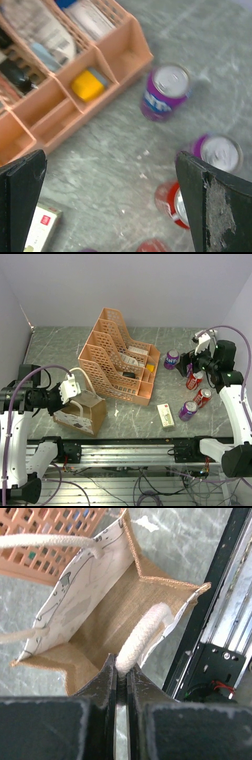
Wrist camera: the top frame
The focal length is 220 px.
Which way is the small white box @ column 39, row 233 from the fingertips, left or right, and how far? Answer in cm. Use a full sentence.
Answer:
The lateral shift required before the jaws line up with the small white box @ column 39, row 233 is 11.5cm to the left.
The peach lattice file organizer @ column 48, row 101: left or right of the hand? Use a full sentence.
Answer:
In the photo, the peach lattice file organizer @ column 48, row 101 is found to the left of the gripper.
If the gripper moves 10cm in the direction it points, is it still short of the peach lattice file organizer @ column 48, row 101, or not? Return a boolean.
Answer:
True
